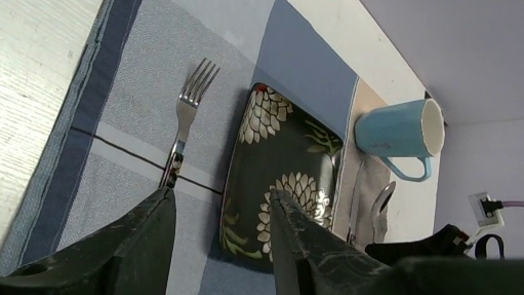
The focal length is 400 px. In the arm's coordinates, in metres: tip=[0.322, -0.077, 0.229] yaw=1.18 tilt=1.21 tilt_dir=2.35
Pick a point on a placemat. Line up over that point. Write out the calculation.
Placemat: at (186, 0)
Where the gripper would land: (24, 204)
Gap right in the picture ≈ 0.134 m
Gap up in the picture ≈ 0.209 m
Picture right, in the arm's axes = (cos(yaw), sin(yaw)) = (cos(1.18), sin(1.18)) = (0.381, 0.925)
Picture up, in the arm's axes = (-sin(yaw), cos(yaw)) = (-0.925, 0.381)
Move = gap right × picture right + gap up × picture up = 0.134 × (0.381, 0.925) + 0.209 × (-0.925, 0.381) = (-0.142, 0.204) m
Goal = tip + move = (0.322, -0.077) + (-0.142, 0.204) = (0.180, 0.127) m
Length of the move = √((-0.142)² + 0.204²) = 0.249 m
Lined up to begin with (within 0.02 m)? 0.249 ≥ 0.02, so no
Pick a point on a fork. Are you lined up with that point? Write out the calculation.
Fork: at (195, 87)
Where the gripper would land: (24, 204)
Gap right in the picture ≈ 0.151 m
Gap up in the picture ≈ 0.122 m
Picture right, in the arm's axes = (cos(yaw), sin(yaw)) = (cos(1.18), sin(1.18)) = (0.381, 0.925)
Picture up, in the arm's axes = (-sin(yaw), cos(yaw)) = (-0.925, 0.381)
Move = gap right × picture right + gap up × picture up = 0.151 × (0.381, 0.925) + 0.122 × (-0.925, 0.381) = (-0.055, 0.186) m
Goal = tip + move = (0.322, -0.077) + (-0.055, 0.186) = (0.267, 0.109) m
Length of the move = √((-0.055)² + 0.186²) = 0.194 m
Lined up (within 0.02 m)? 0.194 ≥ 0.02, so no
